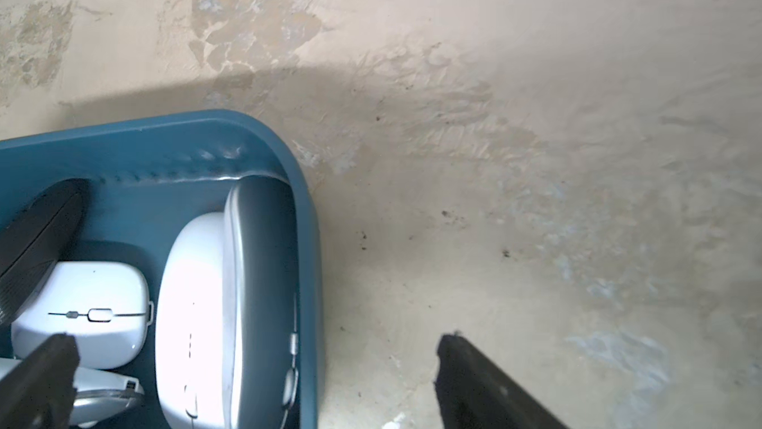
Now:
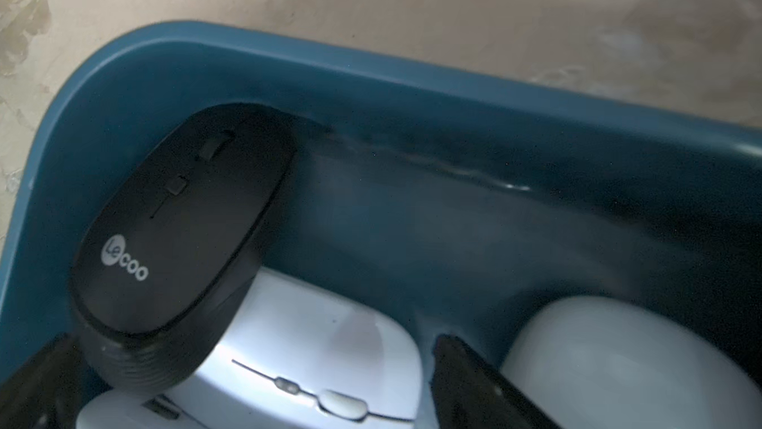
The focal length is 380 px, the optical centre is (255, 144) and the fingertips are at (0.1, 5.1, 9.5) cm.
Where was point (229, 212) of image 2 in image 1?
[28, 228]
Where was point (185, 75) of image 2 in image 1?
[10, 170]
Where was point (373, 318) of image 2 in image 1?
[115, 264]
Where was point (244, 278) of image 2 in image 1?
[42, 260]
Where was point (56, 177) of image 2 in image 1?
out of view
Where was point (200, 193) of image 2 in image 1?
[19, 223]
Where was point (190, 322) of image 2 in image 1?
[4, 281]
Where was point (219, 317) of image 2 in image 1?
[24, 280]
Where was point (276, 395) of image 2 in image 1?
[67, 322]
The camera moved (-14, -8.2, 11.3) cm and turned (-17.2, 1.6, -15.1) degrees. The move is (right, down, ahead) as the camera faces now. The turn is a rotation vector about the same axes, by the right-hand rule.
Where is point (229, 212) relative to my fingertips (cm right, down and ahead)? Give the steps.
In image 1: (28, 228)
Lens distortion: small
Corrected for the turn = (28, 228) rotated by (17.2, -1.6, 15.1) degrees = (13, 50)
Parallax in x = 13 − 229 = -216 px
Pixels from centre = 13 − 255 = -242 px
Depth = (focal length × move right − pixels from centre × move ahead) ÷ parallax = (380 × (-14) − (-242) × 11.3) ÷ (-216) = (-5320 − (-2734.6)) ÷ (-216) = -2585.4 ÷ (-216) = 12.0 cm
Right of the camera = (x − centre x) × depth ÷ focal length = (229 − 255) × 12.0 ÷ 380 = -0.8 cm
Down from the camera = (y − centre y) × depth ÷ focal length = (212 − 144) × 12.0 ÷ 380 = 2.1 cm
Offset = (right, down, depth) − fingertips = (-0.8, 2.1, 12.0) − (0.1, 5.1, 9.5) = (-0.9, -3.0, 2.5) cm
Would closing now pinch that exact spot? no
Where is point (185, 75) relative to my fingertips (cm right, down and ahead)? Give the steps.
In image 1: (10, 170)
Lens distortion: small
Corrected for the turn = (10, 170) rotated by (17.2, -1.6, 15.1) degrees = (-1, -17)
Parallax in x = -1 − 185 = -186 px
Pixels from centre = -1 − 255 = -256 px
Depth = (focal length × move right − pixels from centre × move ahead) ÷ parallax = (380 × (-14) − (-256) × 11.3) ÷ (-186) = (-5320 − (-2892.8)) ÷ (-186) = -2427.2 ÷ (-186) = 13.0 cm
Right of the camera ≈ -2.4 cm
Down from the camera ≈ -2.2 cm
Offset = (right, down, depth) − fingertips = (-2.4, -2.2, 13.0) − (0.1, 5.1, 9.5) = (-2.5, -7.3, 3.5) cm
Would closing now pinch that exact spot? no
